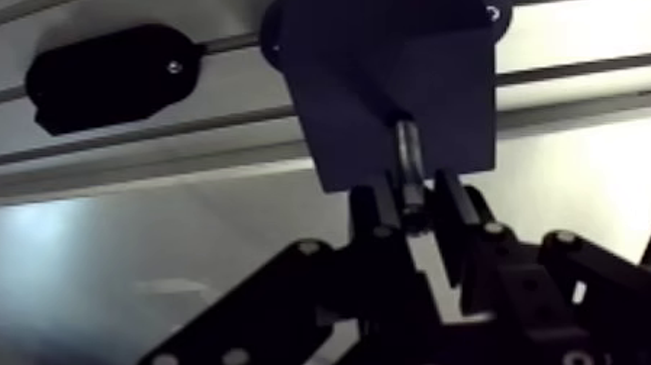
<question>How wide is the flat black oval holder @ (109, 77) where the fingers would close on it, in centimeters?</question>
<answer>About 4.7 centimeters.</answer>
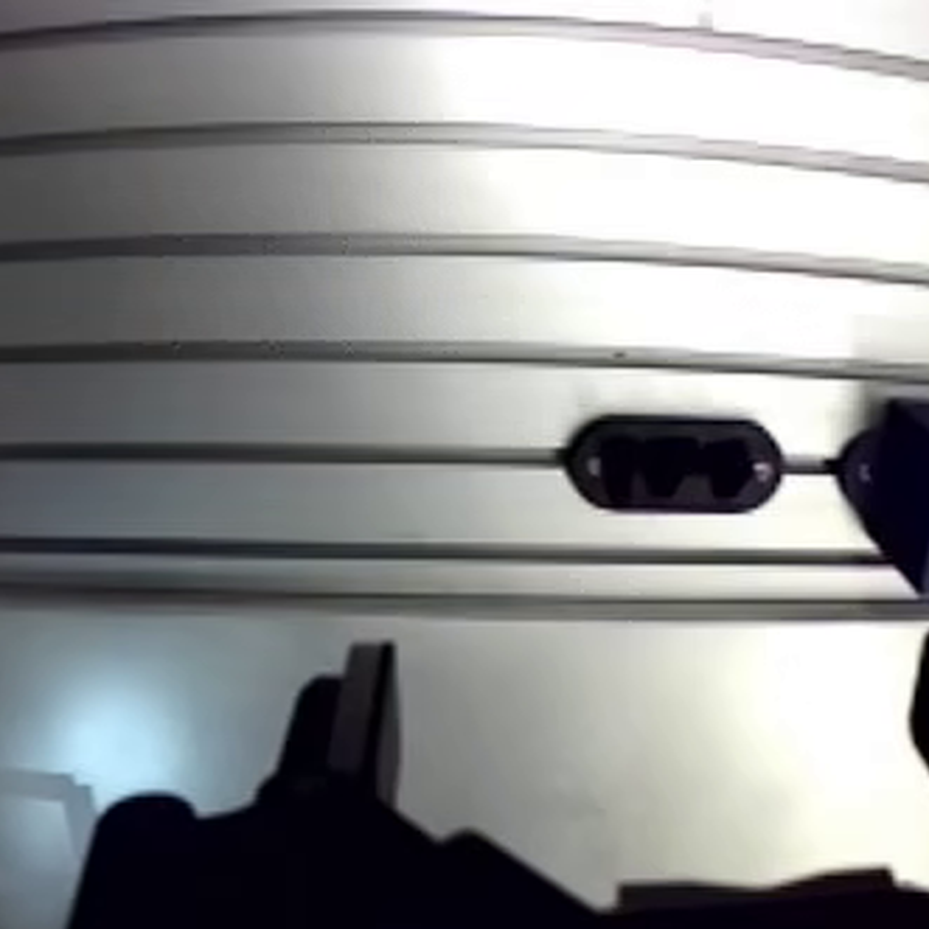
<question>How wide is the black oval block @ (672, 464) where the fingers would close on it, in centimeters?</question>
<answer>About 4.5 centimeters.</answer>
